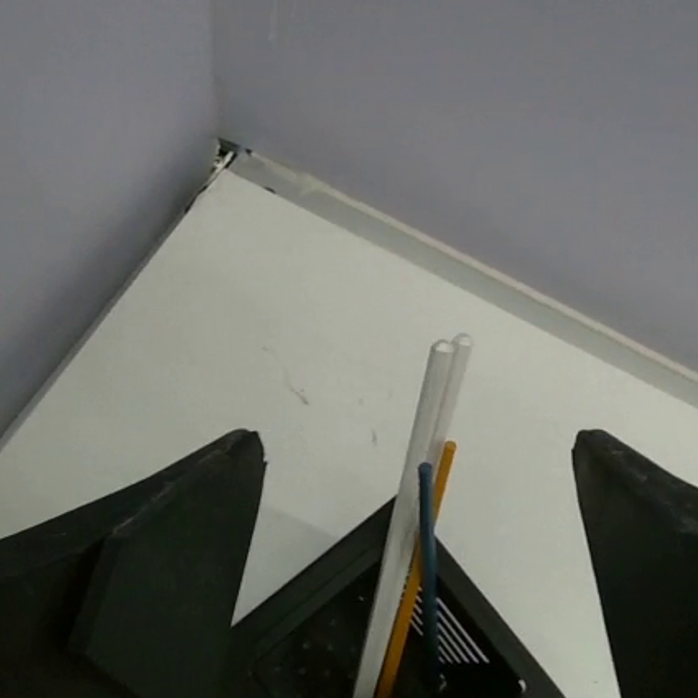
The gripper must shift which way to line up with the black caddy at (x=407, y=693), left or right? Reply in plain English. From the hand's current position, the black caddy at (x=407, y=693) is to the left.
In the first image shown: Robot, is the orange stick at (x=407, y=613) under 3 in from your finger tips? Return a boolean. false
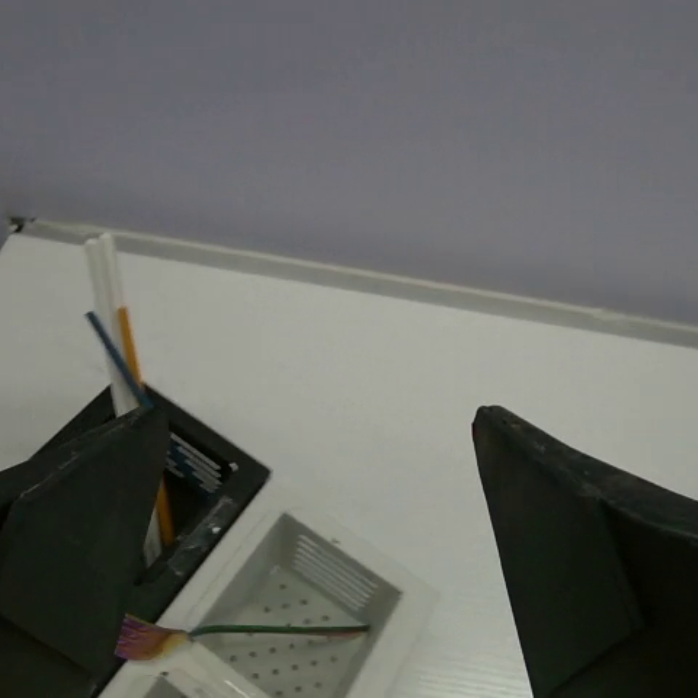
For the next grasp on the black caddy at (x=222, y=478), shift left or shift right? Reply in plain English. From the hand's current position, the black caddy at (x=222, y=478) is to the left.
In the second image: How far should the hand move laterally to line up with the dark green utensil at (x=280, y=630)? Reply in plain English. To line the gripper up with the dark green utensil at (x=280, y=630), it needs to move 1.2 in to the left.
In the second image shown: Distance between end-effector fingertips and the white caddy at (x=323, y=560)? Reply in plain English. From the end effector fingertips to the white caddy at (x=323, y=560) it is 7.7 in.
